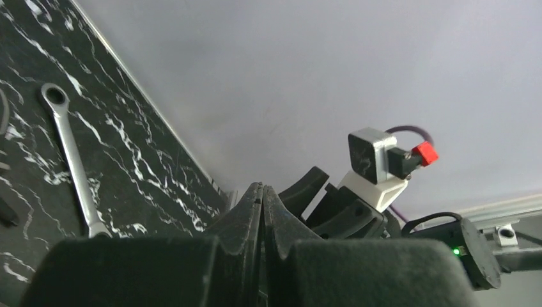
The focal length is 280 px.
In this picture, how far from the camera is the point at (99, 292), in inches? It's roughly 1.2 inches from the lens.
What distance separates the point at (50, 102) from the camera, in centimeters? That's 34.5 centimeters.
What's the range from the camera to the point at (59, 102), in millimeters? Maybe 362 millimeters.
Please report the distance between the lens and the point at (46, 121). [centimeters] Somewhere near 34.3 centimeters.
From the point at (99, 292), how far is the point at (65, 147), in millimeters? Around 401 millimeters.
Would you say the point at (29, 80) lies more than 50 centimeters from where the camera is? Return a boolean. False
